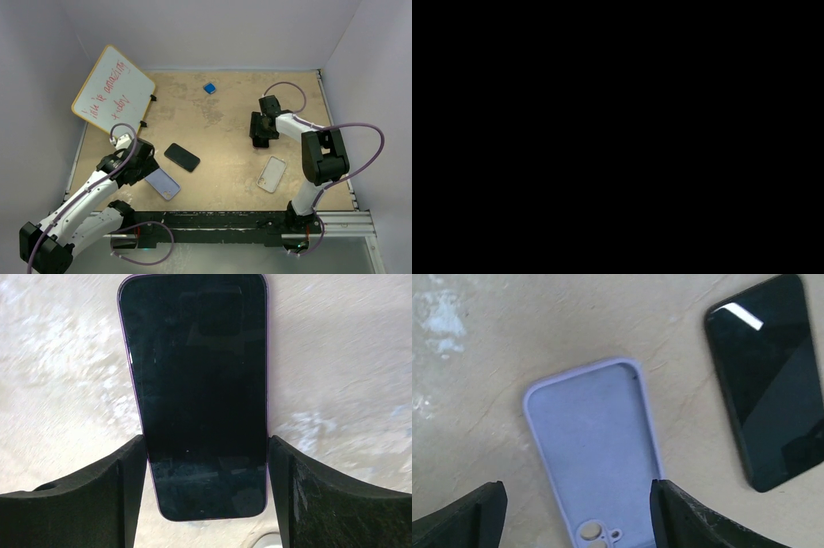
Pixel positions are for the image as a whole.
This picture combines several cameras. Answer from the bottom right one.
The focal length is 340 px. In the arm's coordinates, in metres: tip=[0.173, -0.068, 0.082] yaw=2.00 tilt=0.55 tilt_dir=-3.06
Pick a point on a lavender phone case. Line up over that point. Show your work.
Lavender phone case: at (597, 457)
Spot straight below the gripper: (559, 431)
Offset right in the image ~ 0.026 m
Offset up in the image ~ -0.021 m
Image right, in the arm's axes = (cos(yaw), sin(yaw)) = (cos(2.00), sin(2.00)) = (-0.416, 0.909)
Image up, in the arm's axes = (-sin(yaw), cos(yaw)) = (-0.909, -0.416)
Move = offset right * image right + offset up * image up = 0.026 * (-0.416, 0.909) + (-0.021) * (-0.909, -0.416) = (0.008, 0.032) m
New position = tip + move = (0.173, -0.068) + (0.008, 0.032) = (0.181, -0.036) m
Length of the move = sqrt(0.008**2 + 0.032**2) = 0.033 m
Lined up already (within 0.02 m)? 0.033 >= 0.02, so no
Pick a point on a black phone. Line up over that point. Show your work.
Black phone: at (769, 379)
Spot straight below the gripper: (559, 431)
Offset right in the image ~ 0.143 m
Offset up in the image ~ 0.031 m
Image right, in the arm's axes = (cos(yaw), sin(yaw)) = (cos(2.00), sin(2.00)) = (-0.416, 0.909)
Image up, in the arm's axes = (-sin(yaw), cos(yaw)) = (-0.909, -0.416)
Move = offset right * image right + offset up * image up = 0.143 * (-0.416, 0.909) + 0.031 * (-0.909, -0.416) = (-0.088, 0.117) m
New position = tip + move = (0.173, -0.068) + (-0.088, 0.117) = (0.085, 0.049) m
Length of the move = sqrt((-0.088)**2 + 0.117**2) = 0.146 m
Lined up already (within 0.02 m)? 0.146 >= 0.02, so no
